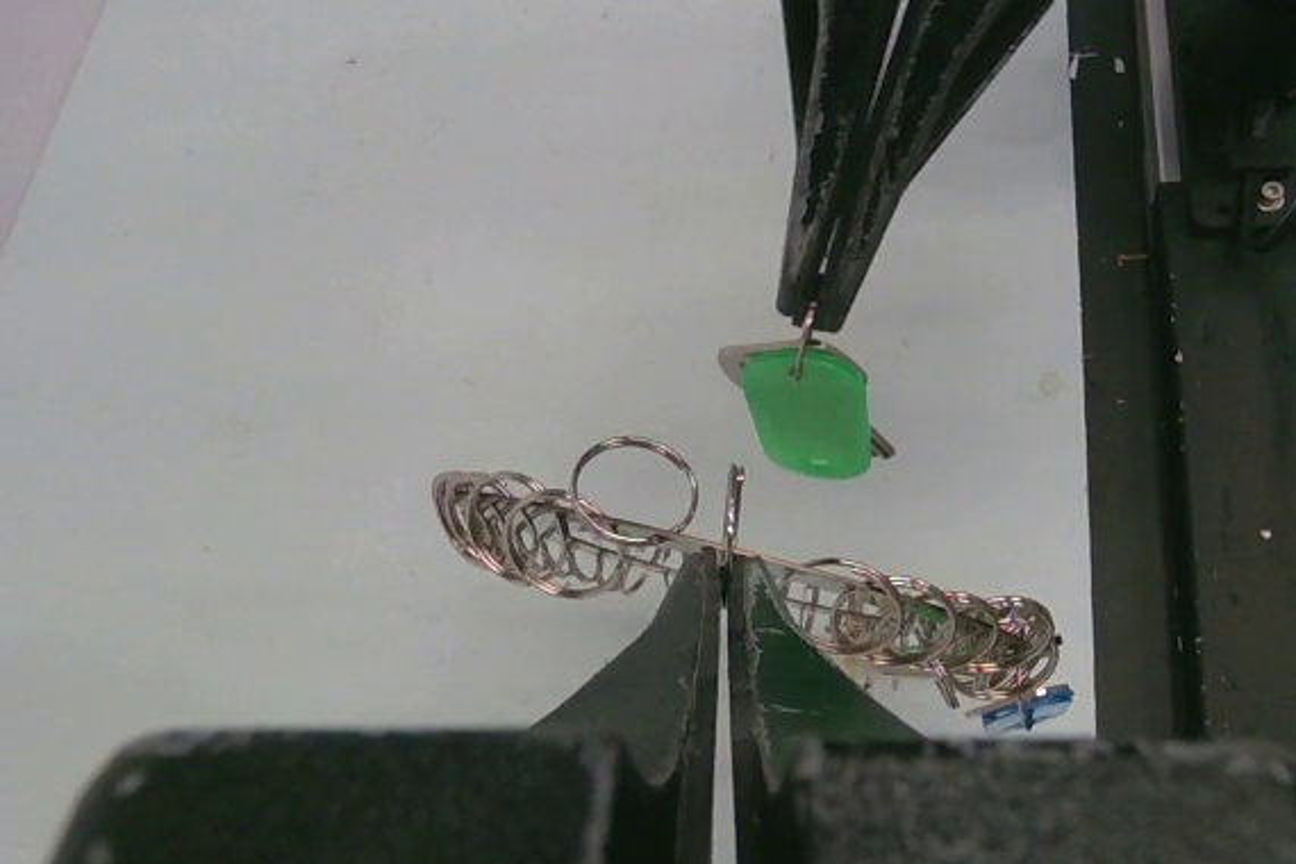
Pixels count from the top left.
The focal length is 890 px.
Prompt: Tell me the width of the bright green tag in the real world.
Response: I'd put it at 2.1 centimetres.

